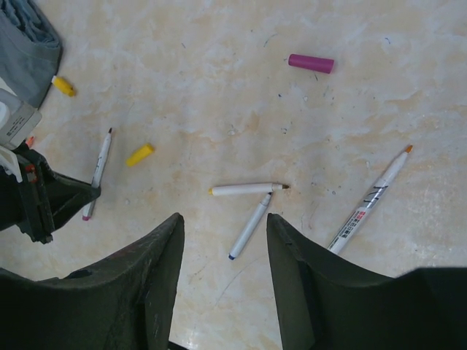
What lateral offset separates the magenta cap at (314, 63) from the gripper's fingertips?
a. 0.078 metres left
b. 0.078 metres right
b
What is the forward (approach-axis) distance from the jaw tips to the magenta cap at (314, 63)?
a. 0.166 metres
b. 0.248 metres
a
